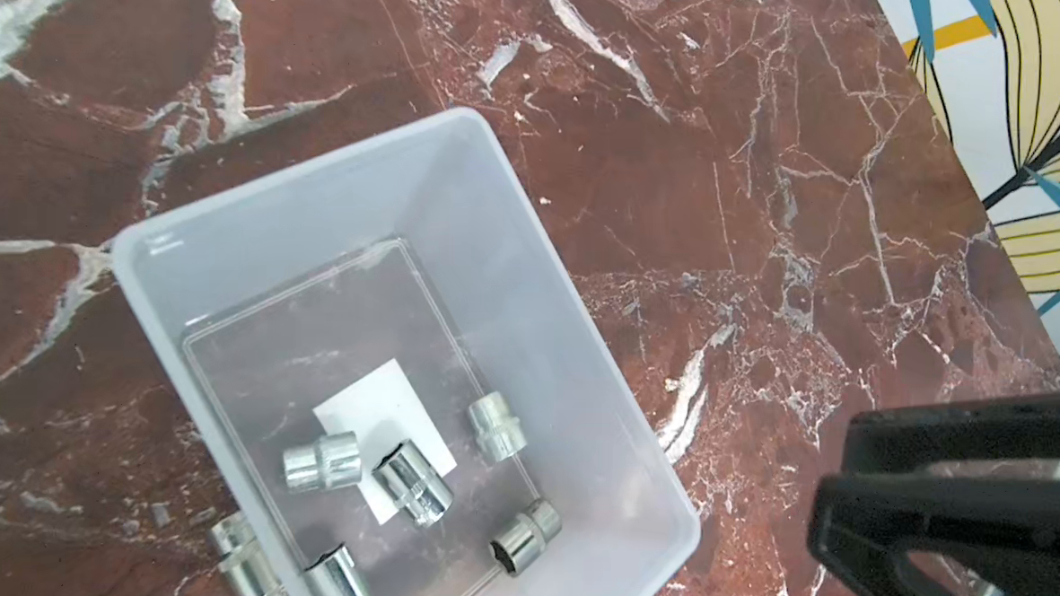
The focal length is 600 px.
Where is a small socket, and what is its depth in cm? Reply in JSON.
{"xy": [319, 464], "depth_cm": 19.3}
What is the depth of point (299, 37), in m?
0.245
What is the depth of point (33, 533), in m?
0.173
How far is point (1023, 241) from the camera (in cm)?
50.5
